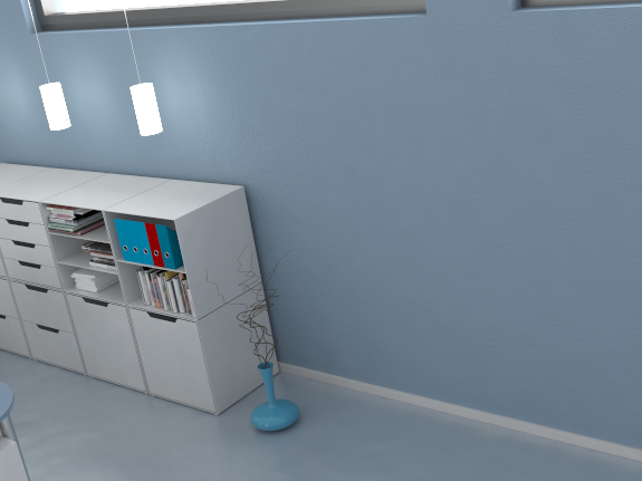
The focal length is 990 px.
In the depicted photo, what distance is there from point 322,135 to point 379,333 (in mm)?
1077

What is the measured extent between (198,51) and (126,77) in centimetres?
64

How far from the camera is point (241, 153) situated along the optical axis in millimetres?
5318

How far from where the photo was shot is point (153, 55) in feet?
17.9

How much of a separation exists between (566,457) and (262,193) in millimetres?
2065

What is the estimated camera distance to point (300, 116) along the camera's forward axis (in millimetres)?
4957

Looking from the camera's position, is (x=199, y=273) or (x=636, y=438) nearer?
(x=636, y=438)

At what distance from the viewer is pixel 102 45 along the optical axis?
18.7ft

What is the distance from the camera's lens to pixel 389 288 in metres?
5.01

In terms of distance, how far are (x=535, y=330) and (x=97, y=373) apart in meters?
2.79

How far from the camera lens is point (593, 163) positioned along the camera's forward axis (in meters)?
4.05

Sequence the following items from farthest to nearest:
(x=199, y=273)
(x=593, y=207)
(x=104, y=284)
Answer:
(x=104, y=284) → (x=199, y=273) → (x=593, y=207)

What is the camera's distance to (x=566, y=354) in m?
4.48

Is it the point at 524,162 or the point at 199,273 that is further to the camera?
the point at 199,273

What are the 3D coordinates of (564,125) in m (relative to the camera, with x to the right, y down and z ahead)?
(0.99, -0.47, 4.07)

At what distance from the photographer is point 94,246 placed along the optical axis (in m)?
5.57

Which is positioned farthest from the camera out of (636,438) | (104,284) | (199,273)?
(104,284)

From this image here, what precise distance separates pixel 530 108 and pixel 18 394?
3.61 m

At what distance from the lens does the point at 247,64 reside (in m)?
5.05

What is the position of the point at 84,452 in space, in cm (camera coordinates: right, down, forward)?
(-126, 113, 523)

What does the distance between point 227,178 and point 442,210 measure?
4.56ft

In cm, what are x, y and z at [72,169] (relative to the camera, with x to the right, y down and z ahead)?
(-160, -46, 635)

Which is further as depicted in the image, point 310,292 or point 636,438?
point 310,292
